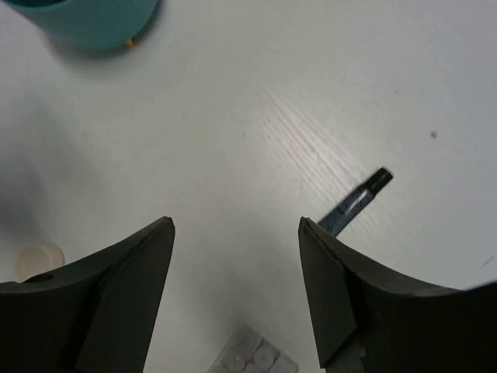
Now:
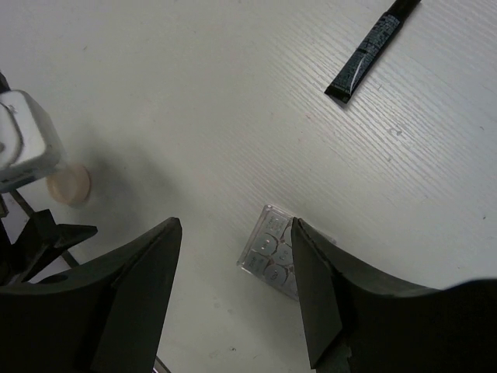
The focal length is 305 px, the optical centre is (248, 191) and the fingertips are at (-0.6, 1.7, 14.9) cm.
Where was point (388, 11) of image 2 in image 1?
[364, 183]
